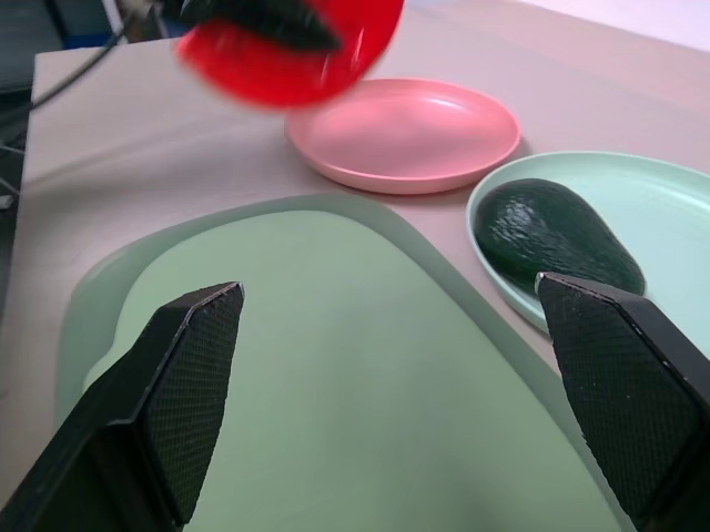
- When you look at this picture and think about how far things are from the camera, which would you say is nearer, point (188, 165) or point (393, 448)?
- point (393, 448)
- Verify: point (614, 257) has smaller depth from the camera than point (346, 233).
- yes
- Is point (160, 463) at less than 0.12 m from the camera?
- yes
